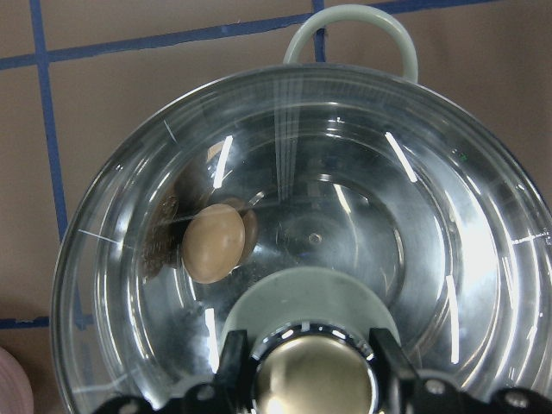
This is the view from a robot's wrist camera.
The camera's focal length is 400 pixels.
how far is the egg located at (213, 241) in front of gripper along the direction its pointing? I'd say 11.4 cm.
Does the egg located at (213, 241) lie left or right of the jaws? Hmm, left.
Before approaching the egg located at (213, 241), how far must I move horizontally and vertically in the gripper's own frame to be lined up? Move 5.6 cm left and 2.2 cm up.
